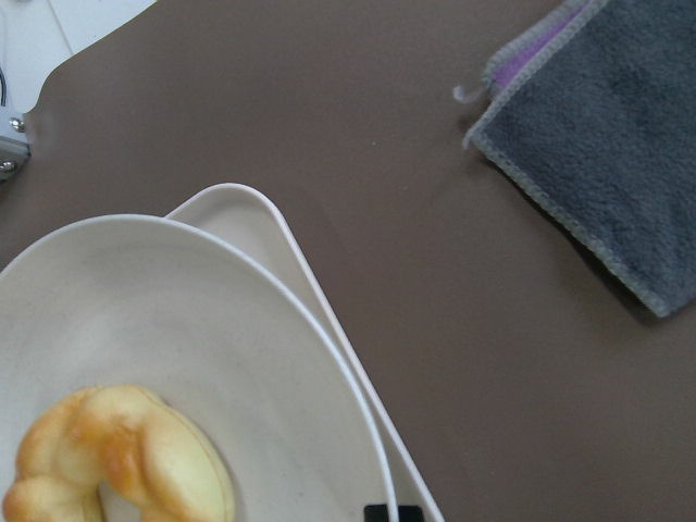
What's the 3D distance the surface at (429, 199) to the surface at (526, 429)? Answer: approx. 10.9 centimetres
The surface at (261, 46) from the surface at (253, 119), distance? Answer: approx. 3.9 centimetres
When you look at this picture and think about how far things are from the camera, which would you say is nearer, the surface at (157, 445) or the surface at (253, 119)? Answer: the surface at (157, 445)
